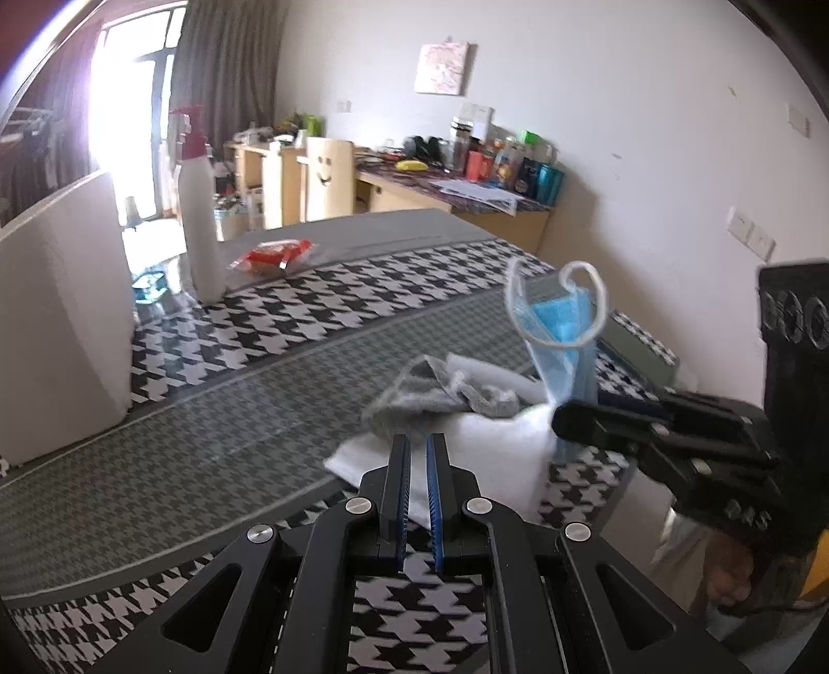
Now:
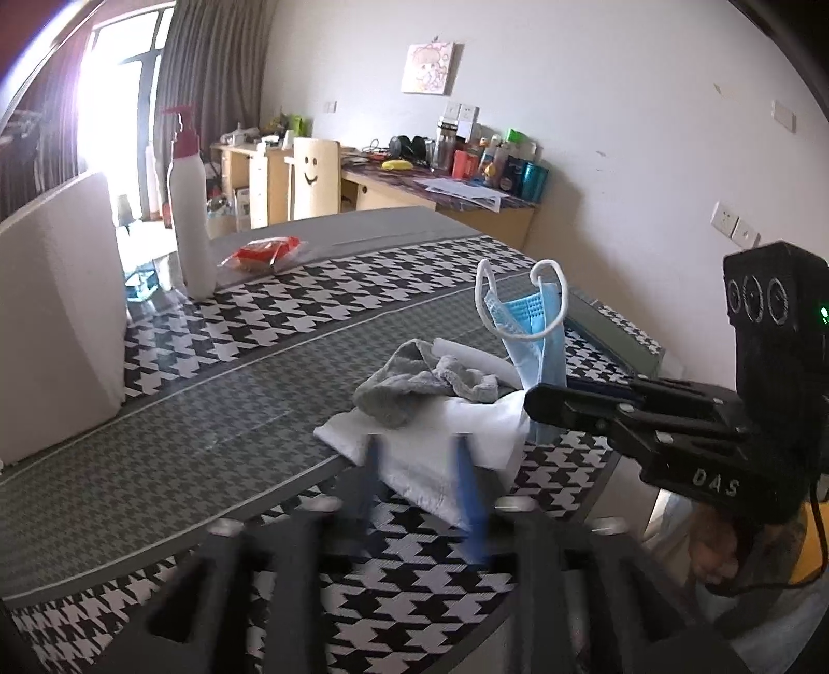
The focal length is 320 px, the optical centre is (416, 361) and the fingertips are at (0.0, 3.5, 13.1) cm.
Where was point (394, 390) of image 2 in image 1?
[405, 410]
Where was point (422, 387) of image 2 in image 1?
[435, 405]
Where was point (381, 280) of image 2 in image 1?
[394, 285]
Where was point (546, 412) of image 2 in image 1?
[574, 430]
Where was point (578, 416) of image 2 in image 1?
[610, 436]
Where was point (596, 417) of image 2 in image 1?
[629, 438]
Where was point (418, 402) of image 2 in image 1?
[431, 421]
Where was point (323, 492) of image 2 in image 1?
[330, 507]
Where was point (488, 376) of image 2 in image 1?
[506, 391]
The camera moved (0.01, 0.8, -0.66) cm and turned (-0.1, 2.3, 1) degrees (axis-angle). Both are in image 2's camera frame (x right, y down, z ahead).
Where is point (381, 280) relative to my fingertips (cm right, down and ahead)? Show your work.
Same point in image 1: (394, 285)
Lens distortion: small
Corrected for the turn = (394, 285) rotated by (0.1, -2.3, -1) degrees = (380, 285)
Disparity in y = 285 - 280 = 5 px, too small to triangulate
Estimated depth: about 34.6 cm
Right of the camera: about -3.9 cm
Down from the camera: about -9.0 cm
From the fingertips = (right, down, depth) - fingertips = (-3.9, -9.0, 34.6) - (0.0, 3.5, 13.1) = (-3.9, -12.5, 21.5) cm
Between the fingers? no
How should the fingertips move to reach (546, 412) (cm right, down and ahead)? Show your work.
Same point in image 1: (574, 430)
Lens distortion: too large to triangulate
Estimated depth: about 13.5 cm
Right of the camera: about 5.9 cm
Down from the camera: about 2.3 cm
From the fingertips = (right, down, depth) - fingertips = (5.9, 2.3, 13.5) - (0.0, 3.5, 13.1) = (5.9, -1.2, 0.4) cm
Between the fingers? no
